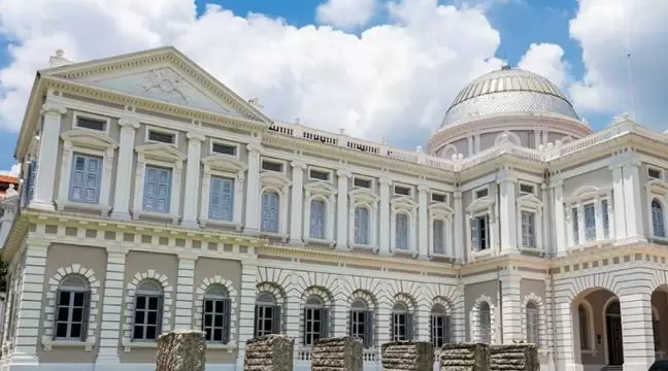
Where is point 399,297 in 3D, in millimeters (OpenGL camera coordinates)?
(3209, -5465, -34912)

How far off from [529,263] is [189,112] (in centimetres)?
1693

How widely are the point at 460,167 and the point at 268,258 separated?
12144 millimetres

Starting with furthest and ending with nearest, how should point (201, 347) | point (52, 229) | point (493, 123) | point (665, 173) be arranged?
1. point (493, 123)
2. point (665, 173)
3. point (52, 229)
4. point (201, 347)

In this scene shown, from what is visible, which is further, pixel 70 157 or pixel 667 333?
pixel 667 333

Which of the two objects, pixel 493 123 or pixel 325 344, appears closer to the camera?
pixel 325 344

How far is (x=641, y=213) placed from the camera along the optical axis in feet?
100

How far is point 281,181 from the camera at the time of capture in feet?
108

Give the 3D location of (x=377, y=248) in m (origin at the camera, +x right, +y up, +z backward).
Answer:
(2.14, -3.08, -34.79)

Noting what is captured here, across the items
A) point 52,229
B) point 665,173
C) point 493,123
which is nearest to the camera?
point 52,229

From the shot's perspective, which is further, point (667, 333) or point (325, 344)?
point (667, 333)

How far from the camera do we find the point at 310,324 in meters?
32.7

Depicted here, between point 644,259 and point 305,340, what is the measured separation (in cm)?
1536

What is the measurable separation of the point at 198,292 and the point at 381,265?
30.8 ft

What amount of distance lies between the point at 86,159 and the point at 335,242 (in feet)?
37.7

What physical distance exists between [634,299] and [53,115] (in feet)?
79.8

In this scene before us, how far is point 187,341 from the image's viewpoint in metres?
13.9

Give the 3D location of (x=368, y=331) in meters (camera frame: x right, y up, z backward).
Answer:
(1.65, -6.89, -33.85)

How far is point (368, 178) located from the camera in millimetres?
35369

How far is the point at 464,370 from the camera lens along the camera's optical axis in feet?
55.3

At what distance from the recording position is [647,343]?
29205 mm

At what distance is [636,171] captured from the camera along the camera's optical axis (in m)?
31.0

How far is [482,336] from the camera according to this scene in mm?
34606
